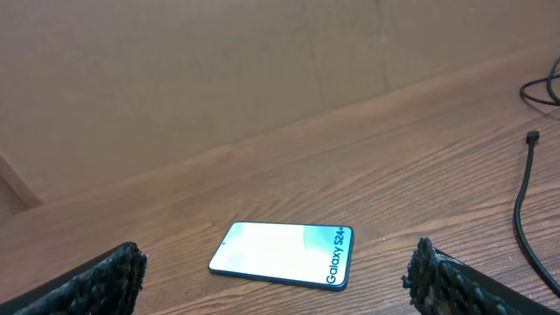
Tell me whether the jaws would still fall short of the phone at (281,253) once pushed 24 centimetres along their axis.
nope
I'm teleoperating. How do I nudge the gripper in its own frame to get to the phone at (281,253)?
right: 0.1 centimetres / down: 15.8 centimetres / forward: 16.2 centimetres
